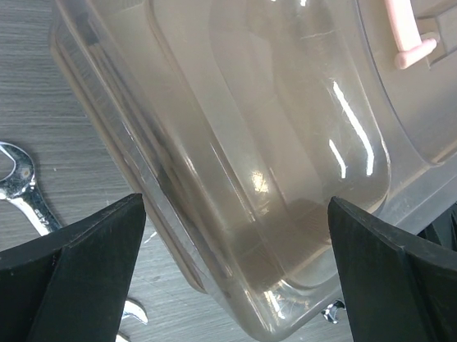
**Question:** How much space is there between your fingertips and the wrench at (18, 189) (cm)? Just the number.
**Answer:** 23.3

